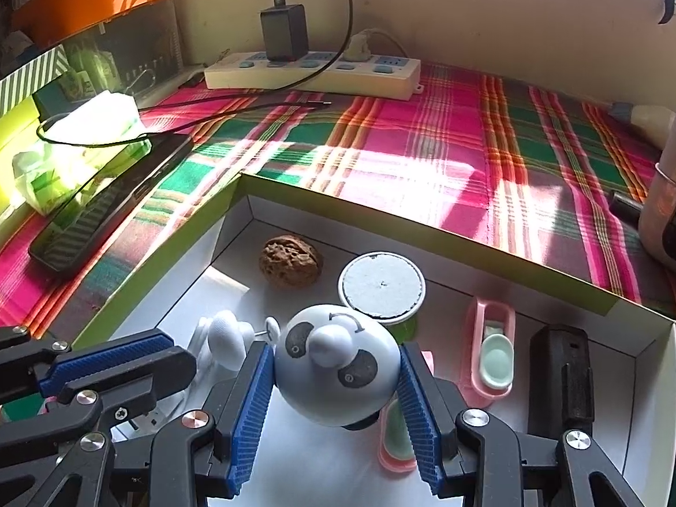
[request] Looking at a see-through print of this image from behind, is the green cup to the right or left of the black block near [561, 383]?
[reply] right
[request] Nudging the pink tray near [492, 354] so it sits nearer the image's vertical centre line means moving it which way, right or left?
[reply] left
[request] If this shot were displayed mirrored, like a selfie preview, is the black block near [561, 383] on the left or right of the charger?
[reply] left
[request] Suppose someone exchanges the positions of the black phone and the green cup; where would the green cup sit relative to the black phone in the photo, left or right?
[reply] left
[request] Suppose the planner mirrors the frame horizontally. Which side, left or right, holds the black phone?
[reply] right
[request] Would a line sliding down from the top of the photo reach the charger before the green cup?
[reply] yes
